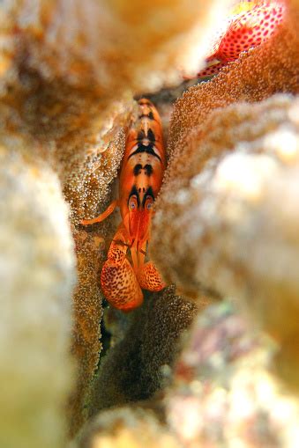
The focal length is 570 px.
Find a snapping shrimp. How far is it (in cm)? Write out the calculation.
Location: (134, 212)
Edges: (123, 311), (148, 101)
Span in pixels = sqrt((148 - 123)^2 + (311 - 101)^2) = 211 px
Actual span ≈ 3.6 cm
Distance = focal length * actual span / span in pixels = 570 * 3.6 / 211 = 9.7 cm
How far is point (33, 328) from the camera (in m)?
0.050
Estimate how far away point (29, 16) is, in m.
0.054
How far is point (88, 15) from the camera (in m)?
0.052
